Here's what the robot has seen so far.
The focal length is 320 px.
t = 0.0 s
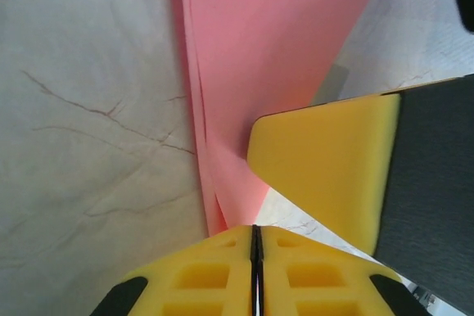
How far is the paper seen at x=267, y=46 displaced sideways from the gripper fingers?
0.003 m right, roughly.

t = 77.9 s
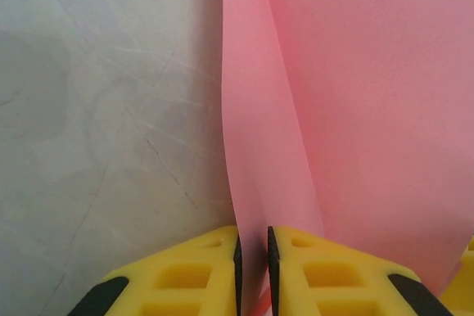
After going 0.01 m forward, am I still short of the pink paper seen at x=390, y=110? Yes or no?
yes

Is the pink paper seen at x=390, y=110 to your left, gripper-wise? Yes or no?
no

